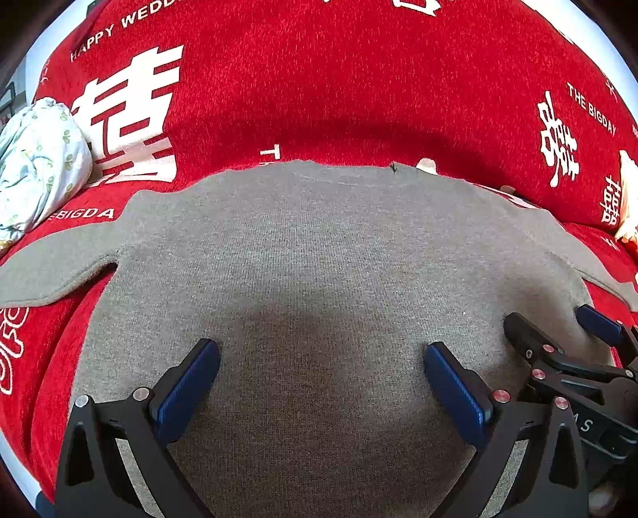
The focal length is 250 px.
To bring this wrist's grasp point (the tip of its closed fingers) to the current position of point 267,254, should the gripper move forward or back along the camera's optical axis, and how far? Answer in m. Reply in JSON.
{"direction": "forward", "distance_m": 0.024}

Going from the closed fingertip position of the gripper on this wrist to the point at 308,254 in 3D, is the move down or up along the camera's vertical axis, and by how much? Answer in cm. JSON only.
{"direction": "up", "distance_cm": 4.6}

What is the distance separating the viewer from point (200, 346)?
3.68 inches

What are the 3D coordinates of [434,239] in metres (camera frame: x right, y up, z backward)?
(0.088, 0.026, -0.177)

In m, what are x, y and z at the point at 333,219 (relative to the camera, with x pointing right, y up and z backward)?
(0.010, 0.041, -0.191)

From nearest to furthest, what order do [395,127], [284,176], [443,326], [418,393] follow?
[418,393] → [443,326] → [284,176] → [395,127]

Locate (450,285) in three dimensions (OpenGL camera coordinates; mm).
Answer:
(82, -8, -141)

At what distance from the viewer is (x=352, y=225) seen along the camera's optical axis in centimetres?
18.6

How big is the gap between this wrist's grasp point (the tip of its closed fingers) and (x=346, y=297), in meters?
0.025

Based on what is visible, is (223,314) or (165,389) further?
(223,314)

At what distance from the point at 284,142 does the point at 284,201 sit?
0.184 meters

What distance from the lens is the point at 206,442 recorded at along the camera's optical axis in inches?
2.92

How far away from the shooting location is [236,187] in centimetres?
23.6

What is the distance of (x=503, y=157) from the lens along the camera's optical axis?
0.285m

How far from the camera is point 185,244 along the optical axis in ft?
0.521

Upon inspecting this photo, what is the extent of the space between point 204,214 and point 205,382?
5.94 inches

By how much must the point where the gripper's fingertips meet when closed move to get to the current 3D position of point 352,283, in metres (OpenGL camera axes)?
(0.018, 0.028, -0.008)

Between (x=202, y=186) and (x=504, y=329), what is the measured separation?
0.303 m

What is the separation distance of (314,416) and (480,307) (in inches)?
4.51

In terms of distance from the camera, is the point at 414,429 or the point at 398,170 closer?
the point at 414,429

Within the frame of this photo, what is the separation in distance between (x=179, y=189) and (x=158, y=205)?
0.157m

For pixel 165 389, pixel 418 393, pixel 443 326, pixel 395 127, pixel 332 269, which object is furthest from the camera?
pixel 395 127

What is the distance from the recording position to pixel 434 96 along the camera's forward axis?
0.832 ft

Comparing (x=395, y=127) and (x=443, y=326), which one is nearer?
(x=443, y=326)

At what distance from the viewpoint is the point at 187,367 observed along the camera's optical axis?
0.260ft

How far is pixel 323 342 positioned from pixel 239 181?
0.211 m

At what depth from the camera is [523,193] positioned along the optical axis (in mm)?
333
